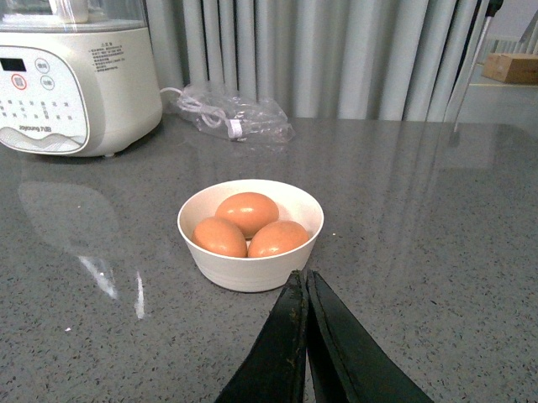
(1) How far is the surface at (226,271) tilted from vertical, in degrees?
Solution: 15
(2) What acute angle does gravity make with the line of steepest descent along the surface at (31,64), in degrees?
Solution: 0
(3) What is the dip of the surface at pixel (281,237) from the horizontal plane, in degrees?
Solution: 11
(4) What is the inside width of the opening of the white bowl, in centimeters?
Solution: 11.1
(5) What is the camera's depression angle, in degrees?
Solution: 30
